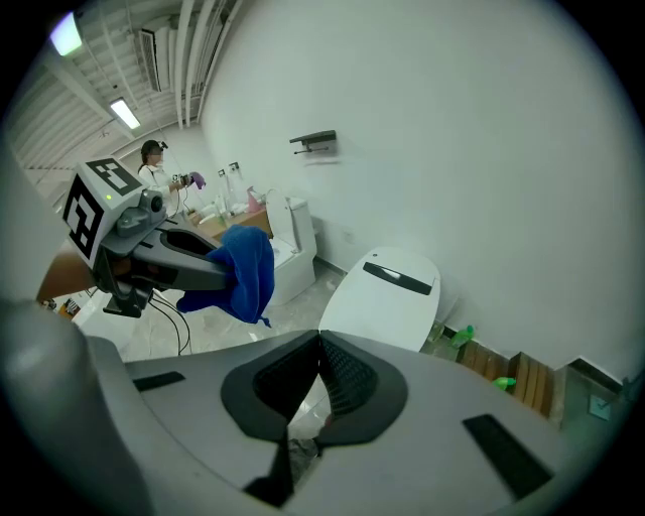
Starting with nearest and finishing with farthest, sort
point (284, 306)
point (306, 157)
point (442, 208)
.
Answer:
point (442, 208) → point (306, 157) → point (284, 306)

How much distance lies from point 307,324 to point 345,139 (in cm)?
127.4

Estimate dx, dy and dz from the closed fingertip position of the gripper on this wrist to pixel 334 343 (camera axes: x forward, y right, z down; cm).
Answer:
(-2.1, 1.5, 0.0)

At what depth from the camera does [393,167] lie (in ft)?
1.952

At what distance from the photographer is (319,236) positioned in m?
1.362

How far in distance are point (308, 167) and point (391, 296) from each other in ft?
3.180

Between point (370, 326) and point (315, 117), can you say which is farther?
point (315, 117)

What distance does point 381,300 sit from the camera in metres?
0.602

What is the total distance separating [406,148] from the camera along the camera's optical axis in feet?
1.650

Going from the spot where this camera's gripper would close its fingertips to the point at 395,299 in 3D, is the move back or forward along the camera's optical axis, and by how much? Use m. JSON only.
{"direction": "forward", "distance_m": 0.472}

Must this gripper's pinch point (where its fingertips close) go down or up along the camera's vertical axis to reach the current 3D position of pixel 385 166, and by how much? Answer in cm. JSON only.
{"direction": "up", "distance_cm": 46.6}

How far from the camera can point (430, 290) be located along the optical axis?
53.5 centimetres

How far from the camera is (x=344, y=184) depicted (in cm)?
86.2

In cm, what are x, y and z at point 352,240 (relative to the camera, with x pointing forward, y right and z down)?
(107.1, 21.7, -11.2)

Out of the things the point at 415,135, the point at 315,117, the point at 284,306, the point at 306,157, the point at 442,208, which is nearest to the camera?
the point at 415,135

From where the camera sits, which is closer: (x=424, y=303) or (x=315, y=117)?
(x=424, y=303)

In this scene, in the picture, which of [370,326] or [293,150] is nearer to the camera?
[370,326]

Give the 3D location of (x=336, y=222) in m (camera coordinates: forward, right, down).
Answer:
(1.101, 0.106, -0.248)

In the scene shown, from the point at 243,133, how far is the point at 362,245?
6.073 ft

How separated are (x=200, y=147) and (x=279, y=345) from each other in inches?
167.85

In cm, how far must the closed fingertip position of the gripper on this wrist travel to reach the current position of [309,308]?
123.3

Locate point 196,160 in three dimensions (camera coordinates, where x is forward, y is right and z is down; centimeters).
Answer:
(253.3, -284.6, -216.1)

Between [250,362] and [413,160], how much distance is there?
0.753 m

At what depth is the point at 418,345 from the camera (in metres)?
0.420

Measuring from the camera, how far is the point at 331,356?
0.089 metres

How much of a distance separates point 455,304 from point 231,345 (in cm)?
169.4

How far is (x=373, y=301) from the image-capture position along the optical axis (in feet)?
2.010
